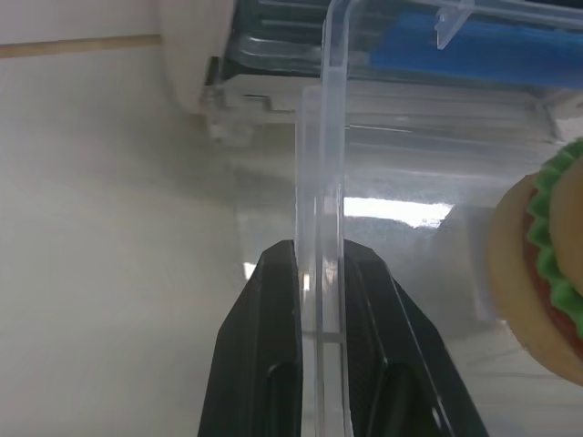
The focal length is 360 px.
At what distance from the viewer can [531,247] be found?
0.121 metres

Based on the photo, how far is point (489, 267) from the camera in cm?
13.9

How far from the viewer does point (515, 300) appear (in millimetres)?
126

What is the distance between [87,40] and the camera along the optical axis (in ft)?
0.627

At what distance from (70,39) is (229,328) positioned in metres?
0.200

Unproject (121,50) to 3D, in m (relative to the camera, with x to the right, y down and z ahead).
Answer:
(-0.092, -0.092, 0.192)

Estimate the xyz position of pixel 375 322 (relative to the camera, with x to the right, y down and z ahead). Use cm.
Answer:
(1.5, 1.9, 6.4)

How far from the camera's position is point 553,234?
111 millimetres

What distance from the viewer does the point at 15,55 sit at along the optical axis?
0.179m

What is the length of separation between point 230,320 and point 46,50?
0.196 meters

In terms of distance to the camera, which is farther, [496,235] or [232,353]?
[496,235]

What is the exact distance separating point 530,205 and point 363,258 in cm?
8.3

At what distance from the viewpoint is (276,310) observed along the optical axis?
0.217 feet

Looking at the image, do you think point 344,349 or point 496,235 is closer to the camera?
point 344,349

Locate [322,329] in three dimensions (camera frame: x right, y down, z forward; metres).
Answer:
(0.007, 0.026, 0.084)

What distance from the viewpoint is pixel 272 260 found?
0.259 ft

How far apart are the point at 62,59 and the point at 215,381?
19.8 centimetres

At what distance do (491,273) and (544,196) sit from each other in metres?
0.036

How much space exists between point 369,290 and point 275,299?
1.8 cm

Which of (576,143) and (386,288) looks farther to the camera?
(576,143)

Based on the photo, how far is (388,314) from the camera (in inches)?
2.60
